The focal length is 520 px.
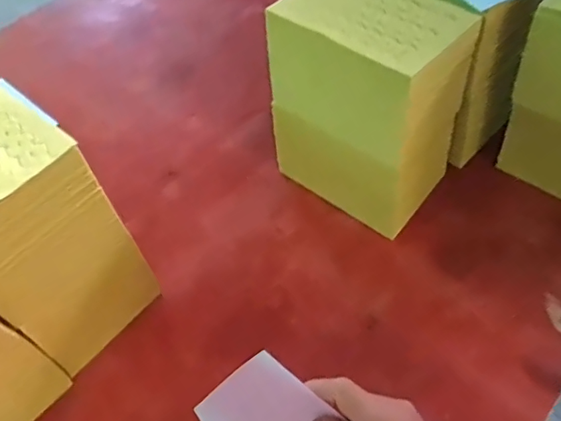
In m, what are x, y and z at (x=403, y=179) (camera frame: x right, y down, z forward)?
(0.120, -0.031, 0.511)

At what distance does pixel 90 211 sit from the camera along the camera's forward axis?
1.378 ft

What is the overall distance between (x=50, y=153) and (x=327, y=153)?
27.9cm

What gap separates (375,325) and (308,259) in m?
0.098

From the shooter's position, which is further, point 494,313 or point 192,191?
point 192,191

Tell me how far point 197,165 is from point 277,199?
11.2 centimetres

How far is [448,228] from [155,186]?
1.107 ft

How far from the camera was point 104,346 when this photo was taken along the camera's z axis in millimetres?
506

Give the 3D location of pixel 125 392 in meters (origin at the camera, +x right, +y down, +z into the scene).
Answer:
(-0.143, 0.167, 0.487)

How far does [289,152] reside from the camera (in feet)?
1.917

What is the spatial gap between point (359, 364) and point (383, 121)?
0.227 meters

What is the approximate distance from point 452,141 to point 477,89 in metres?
0.061

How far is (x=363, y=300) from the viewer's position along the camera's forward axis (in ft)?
1.742

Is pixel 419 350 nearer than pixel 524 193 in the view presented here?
Yes

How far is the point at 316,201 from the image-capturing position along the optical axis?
0.603 metres

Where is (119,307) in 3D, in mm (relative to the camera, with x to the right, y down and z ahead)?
(-152, 91, 497)

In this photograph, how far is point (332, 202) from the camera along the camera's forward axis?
599 mm

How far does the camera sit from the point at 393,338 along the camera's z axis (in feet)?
1.654

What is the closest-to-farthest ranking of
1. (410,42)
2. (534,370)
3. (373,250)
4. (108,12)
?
(410,42) → (534,370) → (373,250) → (108,12)

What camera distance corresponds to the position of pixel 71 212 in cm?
40.7

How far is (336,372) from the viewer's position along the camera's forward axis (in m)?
0.498

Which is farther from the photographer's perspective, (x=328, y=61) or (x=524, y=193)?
(x=524, y=193)

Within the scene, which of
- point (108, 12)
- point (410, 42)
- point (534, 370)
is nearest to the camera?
point (410, 42)
